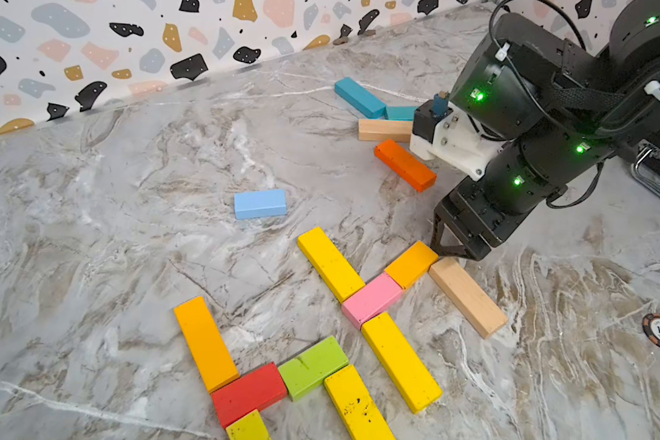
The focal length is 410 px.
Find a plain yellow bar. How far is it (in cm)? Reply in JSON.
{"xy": [206, 345], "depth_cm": 37.9}
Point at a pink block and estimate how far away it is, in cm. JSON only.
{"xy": [376, 297], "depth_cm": 41.5}
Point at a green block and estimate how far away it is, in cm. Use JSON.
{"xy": [307, 370], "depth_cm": 37.1}
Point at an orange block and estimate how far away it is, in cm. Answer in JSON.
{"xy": [397, 158], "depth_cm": 54.0}
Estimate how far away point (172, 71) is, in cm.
63.1
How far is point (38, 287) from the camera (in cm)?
41.6
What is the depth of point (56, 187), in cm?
49.2
